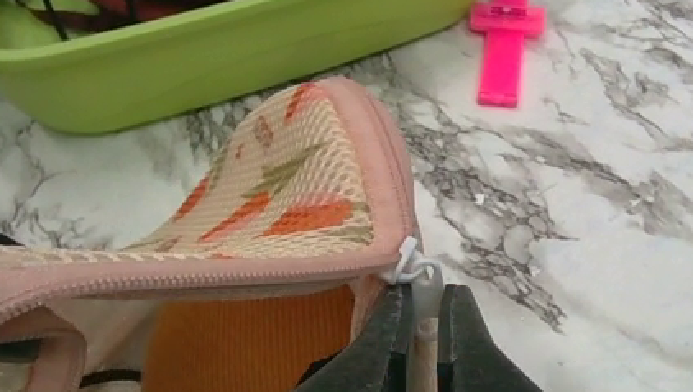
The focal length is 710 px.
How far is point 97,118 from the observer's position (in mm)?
433

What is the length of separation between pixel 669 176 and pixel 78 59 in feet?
1.061

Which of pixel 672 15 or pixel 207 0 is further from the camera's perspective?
pixel 672 15

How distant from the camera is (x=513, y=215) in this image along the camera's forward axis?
0.379 meters

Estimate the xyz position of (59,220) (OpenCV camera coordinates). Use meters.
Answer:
(-0.151, 0.014, 0.411)

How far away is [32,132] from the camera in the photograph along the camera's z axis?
0.462m

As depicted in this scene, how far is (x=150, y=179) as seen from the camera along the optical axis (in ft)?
1.396

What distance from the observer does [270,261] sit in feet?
0.407

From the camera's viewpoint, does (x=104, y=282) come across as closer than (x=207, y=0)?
Yes

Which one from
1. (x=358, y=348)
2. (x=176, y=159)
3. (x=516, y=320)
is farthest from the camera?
(x=176, y=159)

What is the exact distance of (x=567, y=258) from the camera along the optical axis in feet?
1.169

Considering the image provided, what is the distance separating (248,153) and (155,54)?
0.213 meters

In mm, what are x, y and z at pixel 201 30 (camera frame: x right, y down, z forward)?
(-75, -88, 395)

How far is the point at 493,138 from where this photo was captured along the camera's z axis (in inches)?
16.51

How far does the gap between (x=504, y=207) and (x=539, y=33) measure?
150 millimetres

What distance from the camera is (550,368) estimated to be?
0.318 metres

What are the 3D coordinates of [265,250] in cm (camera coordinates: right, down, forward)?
(-1.4, 1.0, 13.4)

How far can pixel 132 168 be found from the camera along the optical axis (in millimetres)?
432

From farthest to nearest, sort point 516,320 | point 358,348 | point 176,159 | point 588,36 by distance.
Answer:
point 588,36, point 176,159, point 516,320, point 358,348

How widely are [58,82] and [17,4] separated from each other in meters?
0.174

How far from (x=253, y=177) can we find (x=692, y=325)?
0.237 metres

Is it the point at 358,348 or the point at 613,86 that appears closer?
the point at 358,348

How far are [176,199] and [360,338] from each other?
317 millimetres
